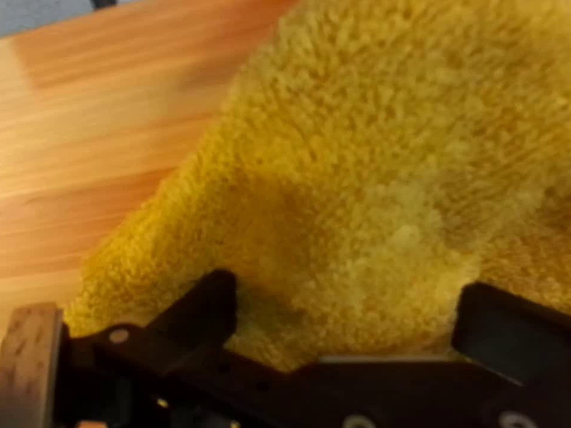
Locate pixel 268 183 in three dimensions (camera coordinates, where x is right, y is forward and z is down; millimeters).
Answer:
(-5, 118, -8)

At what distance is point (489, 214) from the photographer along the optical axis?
120mm

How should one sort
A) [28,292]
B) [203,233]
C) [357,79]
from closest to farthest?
[357,79] → [203,233] → [28,292]

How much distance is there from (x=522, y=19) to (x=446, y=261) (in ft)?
0.21

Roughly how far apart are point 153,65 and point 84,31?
2.0 cm

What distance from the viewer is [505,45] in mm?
101

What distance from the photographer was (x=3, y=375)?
83 millimetres

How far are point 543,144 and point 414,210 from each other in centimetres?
3.4

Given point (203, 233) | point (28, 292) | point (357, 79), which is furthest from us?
point (28, 292)

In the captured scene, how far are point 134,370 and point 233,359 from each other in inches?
0.82

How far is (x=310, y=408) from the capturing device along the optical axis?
7.4 centimetres

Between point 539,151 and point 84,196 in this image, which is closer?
point 539,151

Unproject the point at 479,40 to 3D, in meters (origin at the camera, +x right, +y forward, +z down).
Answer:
(0.043, 0.100, -0.039)

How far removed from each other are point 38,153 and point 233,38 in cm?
7.1

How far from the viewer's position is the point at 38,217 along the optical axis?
0.465ft

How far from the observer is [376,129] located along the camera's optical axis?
0.359ft

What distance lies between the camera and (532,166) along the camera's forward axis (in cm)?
11.2

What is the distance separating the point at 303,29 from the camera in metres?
0.10

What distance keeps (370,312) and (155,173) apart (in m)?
0.08

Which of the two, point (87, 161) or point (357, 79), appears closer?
point (357, 79)

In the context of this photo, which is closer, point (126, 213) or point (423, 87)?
point (423, 87)

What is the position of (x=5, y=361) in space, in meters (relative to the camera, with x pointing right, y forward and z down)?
(-0.057, 0.086, 0.030)

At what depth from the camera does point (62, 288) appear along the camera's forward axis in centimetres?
15.5
